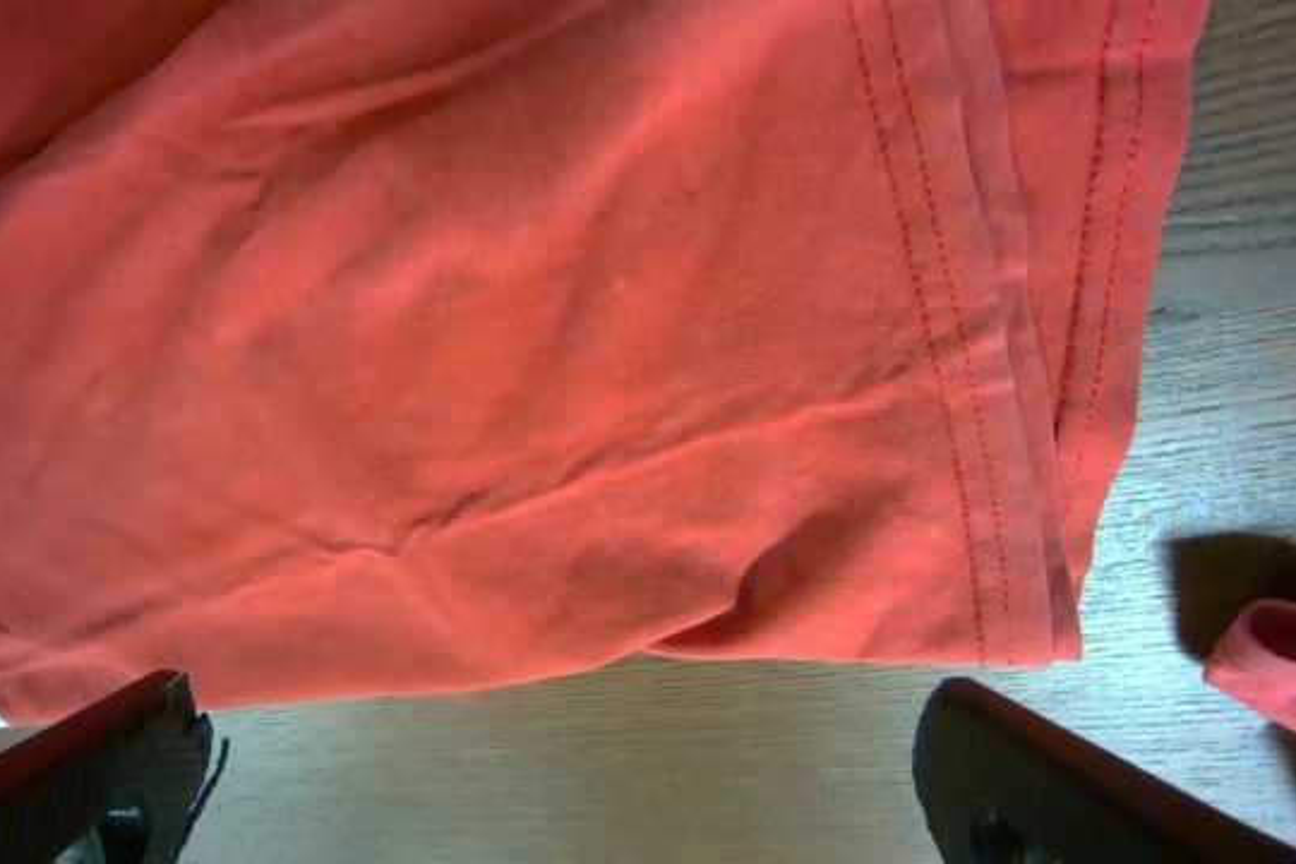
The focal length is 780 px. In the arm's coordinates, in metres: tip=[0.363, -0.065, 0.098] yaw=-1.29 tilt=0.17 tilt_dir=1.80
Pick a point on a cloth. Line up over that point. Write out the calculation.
Cloth: pixel (414, 346)
Going straight down, the gripper lands at: (637, 397)
Error right in the image ≈ -0.055 m
Error up in the image ≈ 0.010 m
Image right, in the arm's axes = (cos(yaw), sin(yaw)) = (cos(-1.29), sin(-1.29)) = (0.277, -0.961)
Image up, in the arm's axes = (-sin(yaw), cos(yaw)) = (0.961, 0.277)
Move = error right × image right + error up × image up = -0.055 × (0.277, -0.961) + 0.010 × (0.961, 0.277) = (-0.006, 0.056) m
Goal = tip + move = (0.363, -0.065) + (-0.006, 0.056) = (0.357, -0.009) m
Length of the move = √((-0.006)² + 0.056²) = 0.056 m
Lined up to begin with (within 0.02 m)? 0.056 ≥ 0.02, so no
